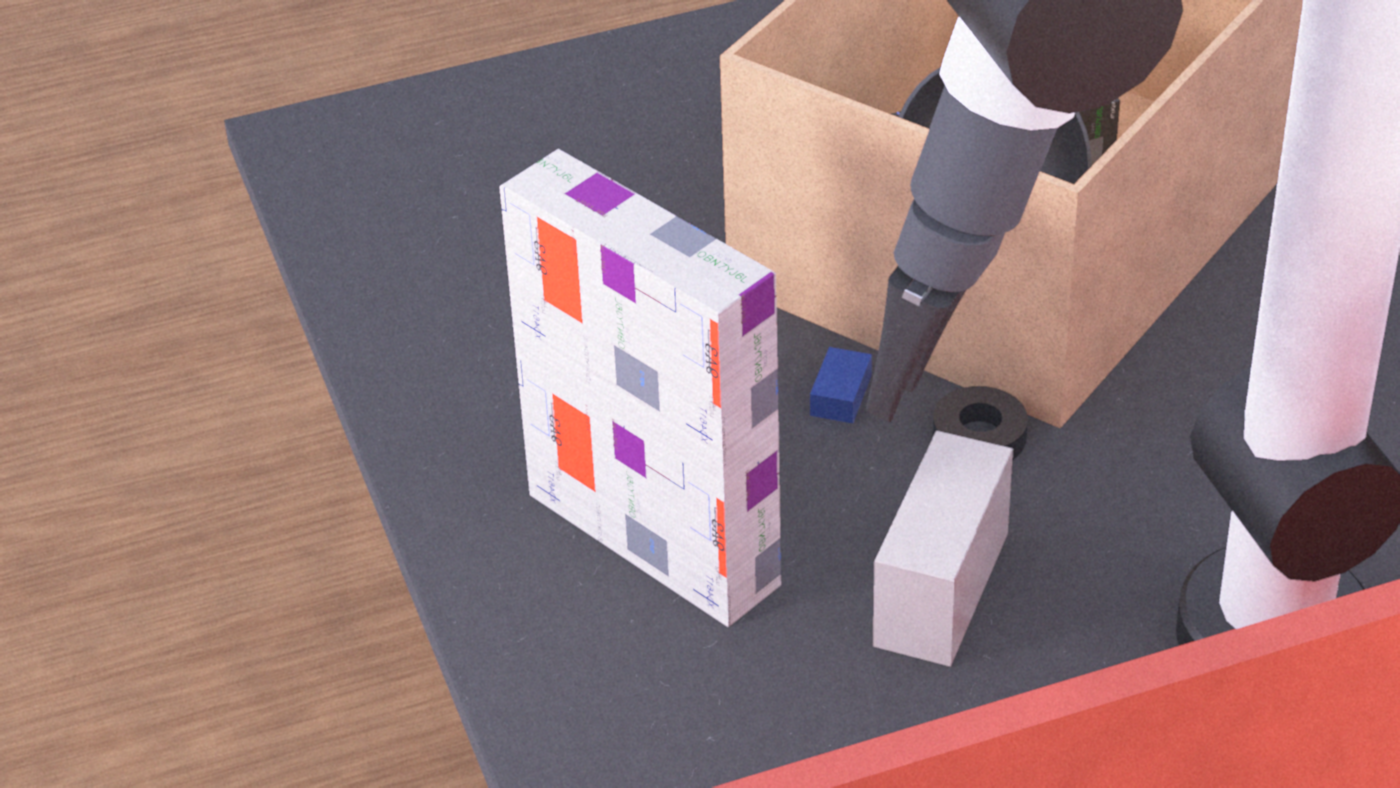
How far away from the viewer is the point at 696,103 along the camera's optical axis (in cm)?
240.6

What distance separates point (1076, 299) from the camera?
6.624ft

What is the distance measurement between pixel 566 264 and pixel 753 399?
5.99 inches

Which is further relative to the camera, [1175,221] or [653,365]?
[1175,221]

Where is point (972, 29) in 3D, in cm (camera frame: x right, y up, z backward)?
(14.1, 18.9, -146.2)

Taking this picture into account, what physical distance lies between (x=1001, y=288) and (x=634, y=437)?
1.026ft

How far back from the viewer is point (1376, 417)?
6.855ft

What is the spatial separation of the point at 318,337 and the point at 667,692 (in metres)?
0.465

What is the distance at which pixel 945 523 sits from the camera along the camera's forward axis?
1.901 meters

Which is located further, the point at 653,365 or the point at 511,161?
the point at 511,161

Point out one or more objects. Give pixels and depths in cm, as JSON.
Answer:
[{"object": "block", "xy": [840, 385], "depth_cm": 210.1}]

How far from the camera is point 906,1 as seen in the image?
7.494 ft

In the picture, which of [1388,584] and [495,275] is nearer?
[1388,584]

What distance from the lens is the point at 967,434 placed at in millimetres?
2061

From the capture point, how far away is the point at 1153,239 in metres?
2.106

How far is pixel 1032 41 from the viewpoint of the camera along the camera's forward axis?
141.7 centimetres

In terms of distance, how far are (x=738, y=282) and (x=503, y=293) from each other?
478 mm

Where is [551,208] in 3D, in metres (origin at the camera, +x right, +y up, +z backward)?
(-0.097, 0.121, -1.844)
